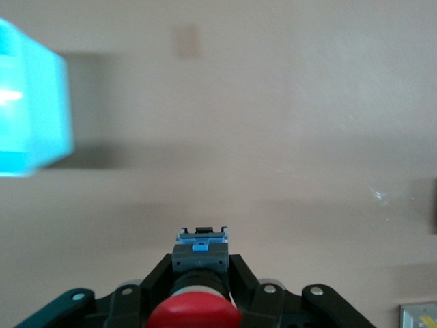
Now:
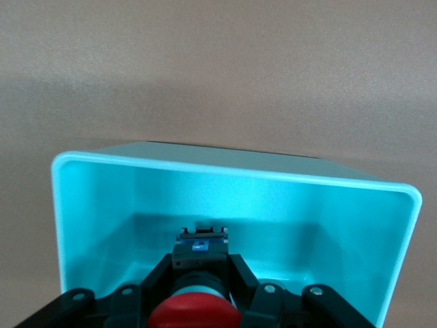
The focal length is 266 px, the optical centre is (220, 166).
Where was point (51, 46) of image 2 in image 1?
out of view
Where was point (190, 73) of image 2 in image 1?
out of view
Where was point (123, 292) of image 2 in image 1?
on the gripper
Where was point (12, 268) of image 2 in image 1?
out of view
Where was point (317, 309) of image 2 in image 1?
on the gripper
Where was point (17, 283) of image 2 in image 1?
out of view
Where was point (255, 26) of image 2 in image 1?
out of view
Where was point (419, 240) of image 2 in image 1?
[143, 110]
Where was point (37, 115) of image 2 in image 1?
out of view
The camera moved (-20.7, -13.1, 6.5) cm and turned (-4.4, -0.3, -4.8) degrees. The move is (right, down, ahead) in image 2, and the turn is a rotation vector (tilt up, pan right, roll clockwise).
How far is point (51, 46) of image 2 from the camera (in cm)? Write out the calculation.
Match in image 1: out of view, so can't triangulate
Depth ≈ 15.2 cm
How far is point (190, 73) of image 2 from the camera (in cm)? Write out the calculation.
Match in image 1: out of view, so can't triangulate
Depth ≈ 15.6 cm
